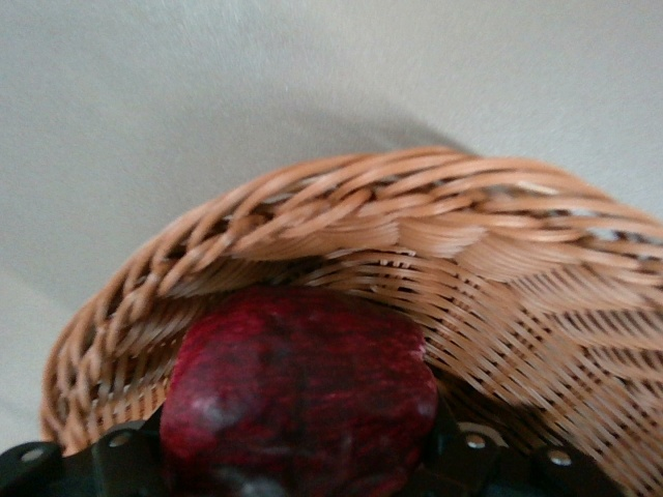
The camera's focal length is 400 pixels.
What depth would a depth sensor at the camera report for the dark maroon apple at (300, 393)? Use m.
0.106 m.
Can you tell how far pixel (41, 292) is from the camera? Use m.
0.189 m.
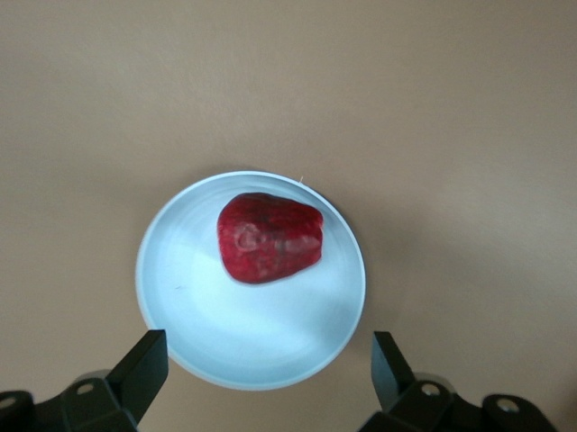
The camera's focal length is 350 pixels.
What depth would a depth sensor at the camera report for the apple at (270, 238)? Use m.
0.246 m.
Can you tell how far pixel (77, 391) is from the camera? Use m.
0.103 m.
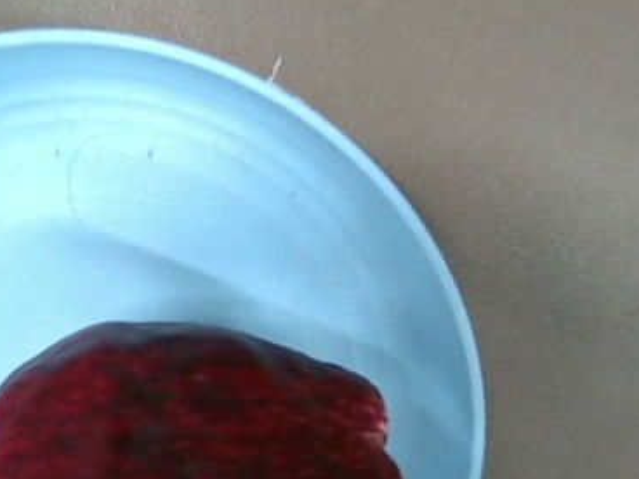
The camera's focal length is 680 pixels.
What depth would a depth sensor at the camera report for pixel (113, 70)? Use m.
0.153 m.
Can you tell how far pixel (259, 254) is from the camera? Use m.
0.174 m.
